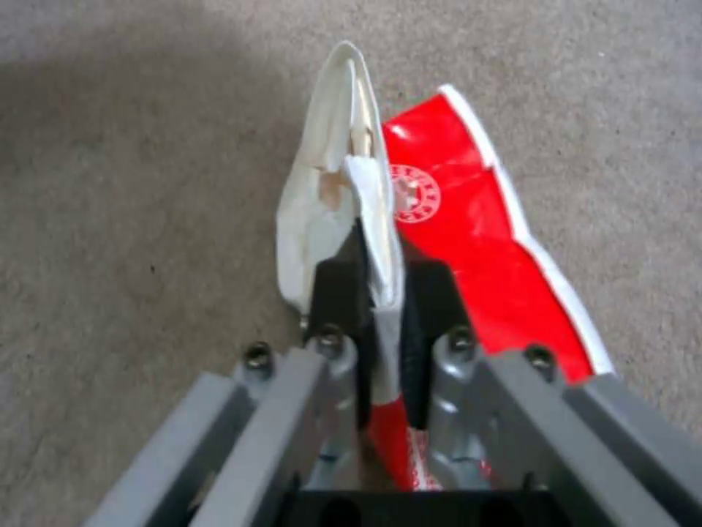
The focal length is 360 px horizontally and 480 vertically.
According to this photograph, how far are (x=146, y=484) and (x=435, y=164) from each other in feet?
0.52

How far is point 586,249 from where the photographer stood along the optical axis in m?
0.17

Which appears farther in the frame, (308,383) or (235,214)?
(235,214)

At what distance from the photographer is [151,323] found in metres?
0.15

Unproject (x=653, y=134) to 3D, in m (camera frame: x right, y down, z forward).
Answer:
(0.181, -0.058, 0.212)

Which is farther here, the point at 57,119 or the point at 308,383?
the point at 57,119

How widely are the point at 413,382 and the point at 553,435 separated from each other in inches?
1.68

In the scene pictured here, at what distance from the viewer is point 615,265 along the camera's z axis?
0.17m

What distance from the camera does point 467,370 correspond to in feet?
0.29

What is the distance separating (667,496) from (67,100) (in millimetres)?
291

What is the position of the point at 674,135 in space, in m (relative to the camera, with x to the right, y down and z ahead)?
(0.193, -0.058, 0.211)

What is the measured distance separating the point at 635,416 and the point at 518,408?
0.077 ft

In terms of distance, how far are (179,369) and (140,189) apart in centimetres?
8.3

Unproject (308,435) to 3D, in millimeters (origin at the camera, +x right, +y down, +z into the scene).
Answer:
(-9, 27, 75)

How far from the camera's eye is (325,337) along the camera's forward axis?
9.3cm

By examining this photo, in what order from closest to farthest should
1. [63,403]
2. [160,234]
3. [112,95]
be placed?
[63,403] → [160,234] → [112,95]

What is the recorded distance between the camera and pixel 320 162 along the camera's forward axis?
169 mm

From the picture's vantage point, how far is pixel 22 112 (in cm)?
20.8

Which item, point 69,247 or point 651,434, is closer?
point 651,434

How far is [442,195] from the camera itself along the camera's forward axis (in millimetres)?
178

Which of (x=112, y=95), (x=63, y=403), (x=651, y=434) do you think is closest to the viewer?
(x=651, y=434)

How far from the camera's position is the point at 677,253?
0.17m

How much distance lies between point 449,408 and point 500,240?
100mm
